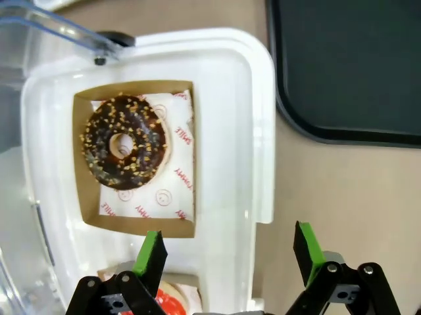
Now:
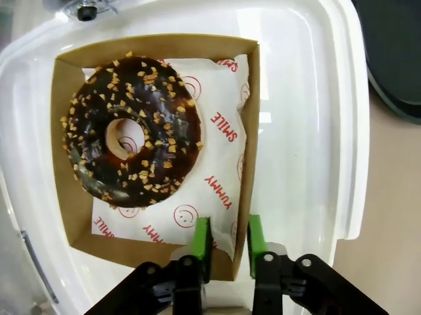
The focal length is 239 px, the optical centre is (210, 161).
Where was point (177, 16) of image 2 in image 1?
[159, 64]
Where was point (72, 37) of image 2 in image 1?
[89, 69]
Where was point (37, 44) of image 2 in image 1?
[64, 69]
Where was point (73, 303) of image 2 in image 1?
[65, 267]
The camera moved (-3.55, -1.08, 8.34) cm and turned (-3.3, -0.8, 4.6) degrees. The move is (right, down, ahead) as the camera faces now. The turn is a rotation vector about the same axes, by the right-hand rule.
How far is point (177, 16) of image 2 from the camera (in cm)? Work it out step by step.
Same point in image 1: (159, 64)
Lens distortion: too large to triangulate
Estimated depth ≈ 13.5 cm
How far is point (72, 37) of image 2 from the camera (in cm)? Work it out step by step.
Same point in image 1: (89, 69)
Lens distortion: too large to triangulate
Estimated depth ≈ 13.9 cm
